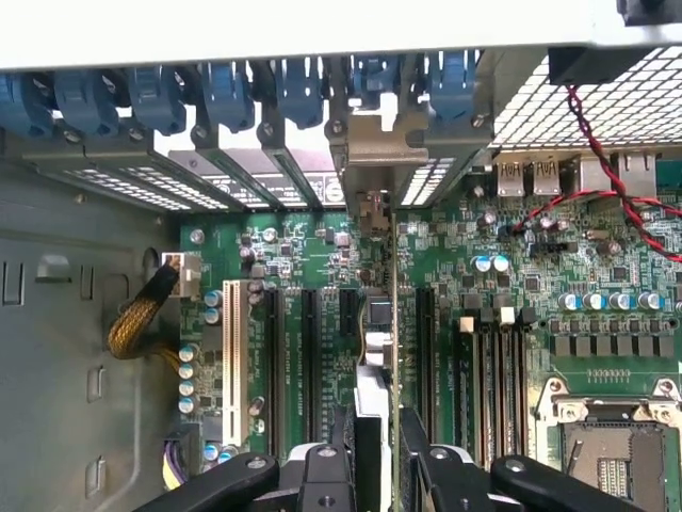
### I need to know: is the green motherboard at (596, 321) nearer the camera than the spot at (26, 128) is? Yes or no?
no

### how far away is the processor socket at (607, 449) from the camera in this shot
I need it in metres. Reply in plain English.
0.215 meters.

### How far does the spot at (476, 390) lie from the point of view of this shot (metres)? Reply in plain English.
I'd estimate 0.218 meters.

